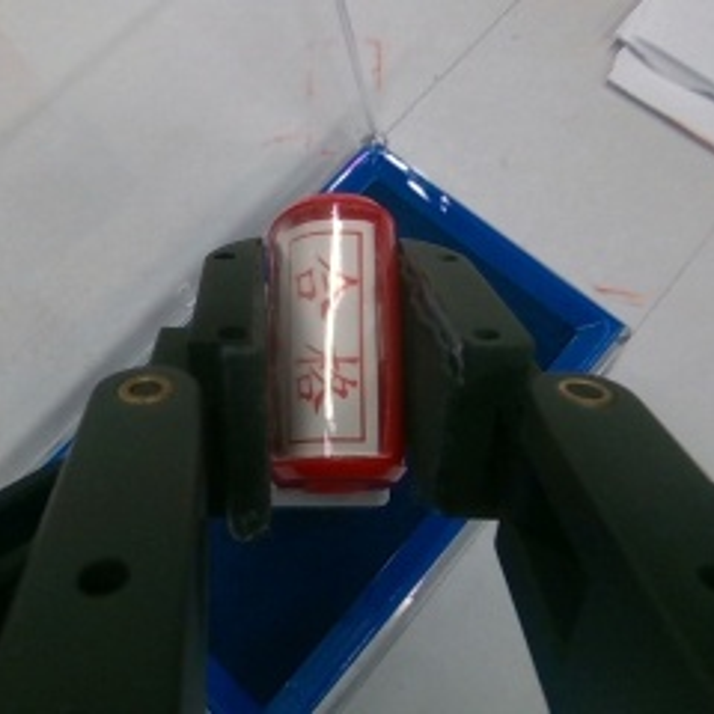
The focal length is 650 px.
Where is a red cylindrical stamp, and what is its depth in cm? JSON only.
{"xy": [334, 391], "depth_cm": 10.1}
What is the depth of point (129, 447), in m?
0.070
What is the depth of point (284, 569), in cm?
14.8
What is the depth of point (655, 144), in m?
0.194
